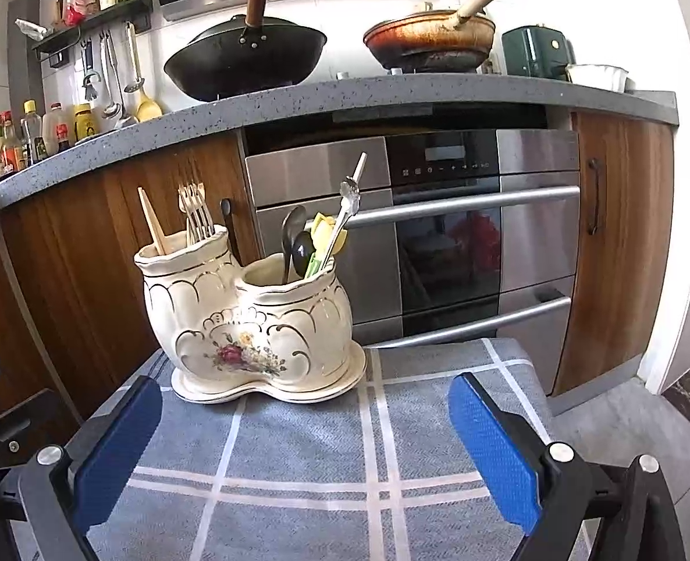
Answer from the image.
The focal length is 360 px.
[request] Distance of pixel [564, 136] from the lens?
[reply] 0.524 meters
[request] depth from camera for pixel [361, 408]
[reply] 0.288 meters
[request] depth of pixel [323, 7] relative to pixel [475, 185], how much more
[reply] 0.315 meters
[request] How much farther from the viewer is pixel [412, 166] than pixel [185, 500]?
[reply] 0.302 meters
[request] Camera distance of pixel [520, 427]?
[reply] 0.083 meters
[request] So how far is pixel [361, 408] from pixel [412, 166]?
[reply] 0.361 meters
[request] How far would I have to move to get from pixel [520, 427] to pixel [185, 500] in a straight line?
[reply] 0.233 meters
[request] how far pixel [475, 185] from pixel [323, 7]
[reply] 0.779 meters
